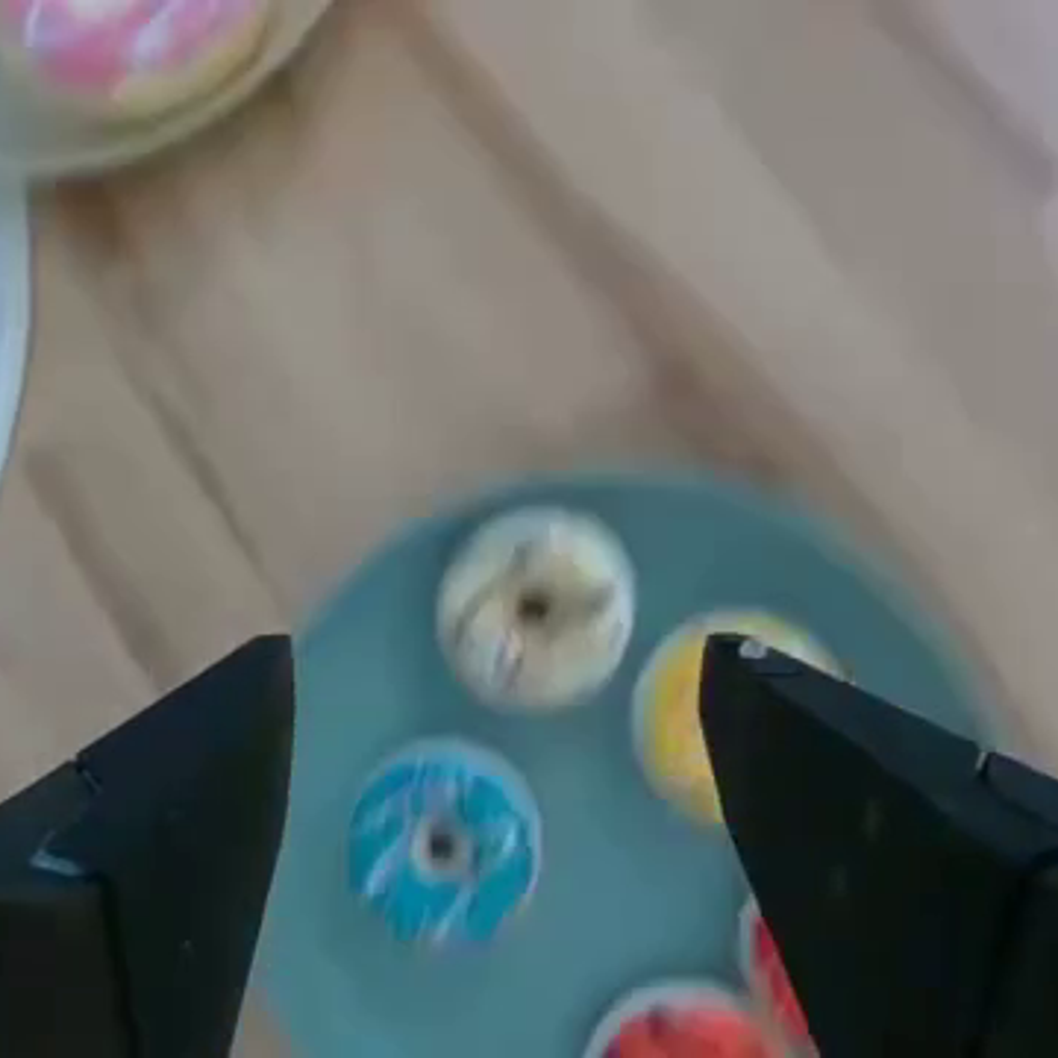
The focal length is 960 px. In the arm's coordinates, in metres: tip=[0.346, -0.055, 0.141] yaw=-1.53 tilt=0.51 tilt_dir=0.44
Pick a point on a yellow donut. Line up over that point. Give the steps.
Yellow donut: pixel (674, 718)
Spot straight below the gripper: (580, 650)
Gap right in the image ≈ 0.022 m
Gap up in the image ≈ -0.016 m
Image right, in the arm's axes = (cos(yaw), sin(yaw)) = (cos(-1.53), sin(-1.53)) = (0.041, -0.999)
Image up, in the arm's axes = (-sin(yaw), cos(yaw)) = (0.999, 0.041)
Move = gap right × image right + gap up × image up = 0.022 × (0.041, -0.999) + (-0.016) × (0.999, 0.041) = (-0.015, -0.023) m
Goal = tip + move = (0.346, -0.055) + (-0.015, -0.023) = (0.331, -0.078) m
Distance to move = √((-0.015)² + (-0.023)²) = 0.027 m
Lined up before moving (within 0.02 m)? 0.027 ≥ 0.02, so no
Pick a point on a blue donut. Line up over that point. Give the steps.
Blue donut: pixel (445, 839)
Spot straight below the gripper: (580, 650)
Gap right in the image ≈ -0.034 m
Gap up in the image ≈ -0.047 m
Image right, in the arm's axes = (cos(yaw), sin(yaw)) = (cos(-1.53), sin(-1.53)) = (0.041, -0.999)
Image up, in the arm's axes = (-sin(yaw), cos(yaw)) = (0.999, 0.041)
Move = gap right × image right + gap up × image up = -0.034 × (0.041, -0.999) + (-0.047) × (0.999, 0.041) = (-0.048, 0.032) m
Goal = tip + move = (0.346, -0.055) + (-0.048, 0.032) = (0.298, -0.023) m
Distance to move = √((-0.048)² + 0.032²) = 0.058 m
Lined up before moving (within 0.02 m)? 0.058 ≥ 0.02, so no
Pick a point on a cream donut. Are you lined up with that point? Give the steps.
Cream donut: pixel (539, 601)
Spot straight below the gripper: (580, 650)
Gap right in the image ≈ -0.011 m
Gap up in the image ≈ 0.012 m
Image right, in the arm's axes = (cos(yaw), sin(yaw)) = (cos(-1.53), sin(-1.53)) = (0.041, -0.999)
Image up, in the arm's axes = (-sin(yaw), cos(yaw)) = (0.999, 0.041)
Move = gap right × image right + gap up × image up = -0.011 × (0.041, -0.999) + 0.012 × (0.999, 0.041) = (0.012, 0.011) m
Goal = tip + move = (0.346, -0.055) + (0.012, 0.011) = (0.358, -0.044) m
Distance to move = √(0.012² + 0.011²) = 0.016 m
Lined up (within 0.02 m)? 0.016 < 0.02, so yes
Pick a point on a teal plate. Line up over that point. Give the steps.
Teal plate: pixel (903, 677)
Spot straight below the gripper: (580, 650)
Gap right in the image ≈ 0.076 m
Gap up in the image ≈ -0.006 m
Image right, in the arm's axes = (cos(yaw), sin(yaw)) = (cos(-1.53), sin(-1.53)) = (0.041, -0.999)
Image up, in the arm's axes = (-sin(yaw), cos(yaw)) = (0.999, 0.041)
Move = gap right × image right + gap up × image up = 0.076 × (0.041, -0.999) + (-0.006) × (0.999, 0.041) = (-0.003, -0.076) m
Goal = tip + move = (0.346, -0.055) + (-0.003, -0.076) = (0.343, -0.131) m
Distance to move = √((-0.003)² + (-0.076)²) = 0.076 m
Lined up before moving (within 0.02 m)? 0.076 ≥ 0.02, so no
